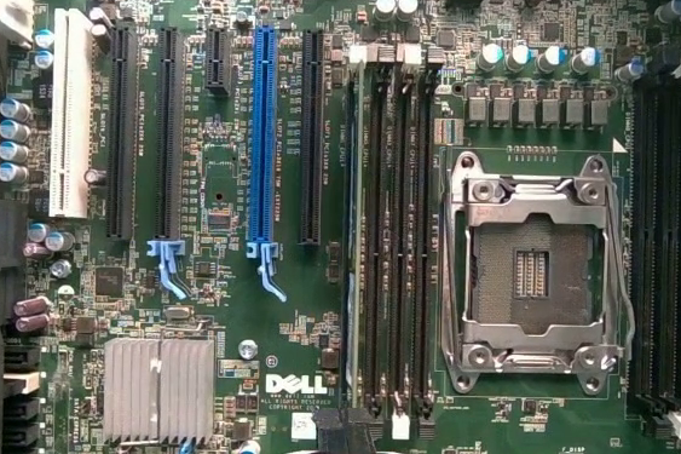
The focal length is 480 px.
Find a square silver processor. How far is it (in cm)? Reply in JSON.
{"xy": [534, 276], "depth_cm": 20.4}
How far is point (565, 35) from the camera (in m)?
0.21
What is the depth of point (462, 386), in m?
0.20
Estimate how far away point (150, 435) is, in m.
0.20
